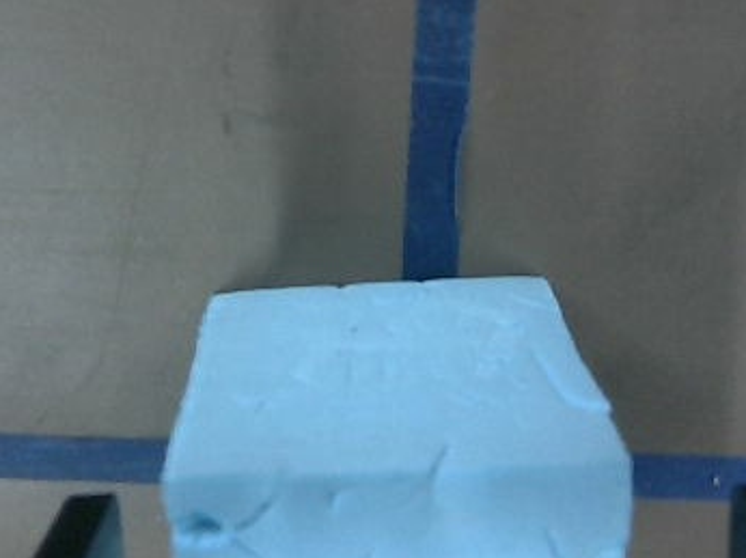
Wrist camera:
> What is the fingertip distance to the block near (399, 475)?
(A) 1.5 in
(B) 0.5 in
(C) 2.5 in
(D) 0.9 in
(A) 1.5 in
